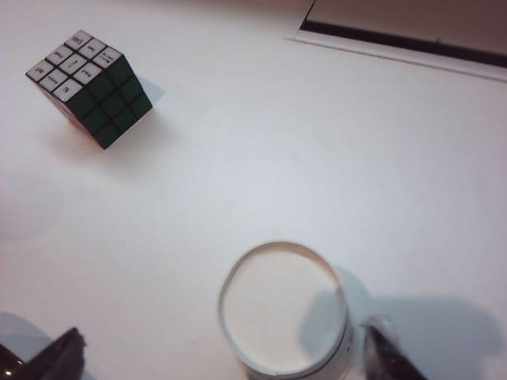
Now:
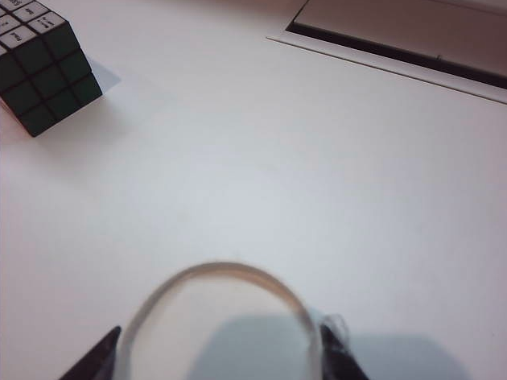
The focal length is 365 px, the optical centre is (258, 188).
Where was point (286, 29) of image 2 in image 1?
[300, 28]
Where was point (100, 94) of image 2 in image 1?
[151, 107]
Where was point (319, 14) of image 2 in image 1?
[328, 10]
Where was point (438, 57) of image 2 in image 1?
[438, 41]
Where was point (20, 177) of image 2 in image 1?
[101, 183]
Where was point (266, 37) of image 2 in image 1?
[283, 38]
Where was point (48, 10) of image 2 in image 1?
[105, 46]
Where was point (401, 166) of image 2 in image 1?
[406, 146]
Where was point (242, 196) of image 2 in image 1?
[276, 183]
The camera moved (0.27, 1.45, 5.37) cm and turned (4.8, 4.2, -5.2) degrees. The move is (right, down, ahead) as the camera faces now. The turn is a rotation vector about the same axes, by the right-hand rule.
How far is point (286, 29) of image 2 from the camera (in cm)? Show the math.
Same point in image 1: (300, 28)
Lens distortion: small
With the camera's turn undone = (300, 28) rotated by (-4.8, -4.2, 5.2) degrees = (285, 67)
Shift in y = 67 − 29 = 38 px
Pixels from centre = 67 − 188 = -121 px
Depth = (focal length × move down − pixels from centre × move ahead) ÷ shift = (365 × 1.45 − (-121) × 5.37) ÷ 38 = (529.25 − (-649.77)) ÷ 38 = 1179.02 ÷ 38 = 31.0 cm
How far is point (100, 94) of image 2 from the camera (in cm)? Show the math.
Same point in image 1: (151, 107)
Lens distortion: small
With the camera's turn undone = (151, 107) rotated by (-4.8, -4.2, 5.2) degrees = (130, 126)
Shift in y = 126 − 94 = 32 px
Pixels from centre = 126 − 188 = -62 px
Depth = (focal length × move down − pixels from centre × move ahead) ÷ shift = (365 × 1.45 − (-62) × 5.37) ÷ 32 = (529.25 − (-332.94)) ÷ 32 = 862.19 ÷ 32 = 26.9 cm
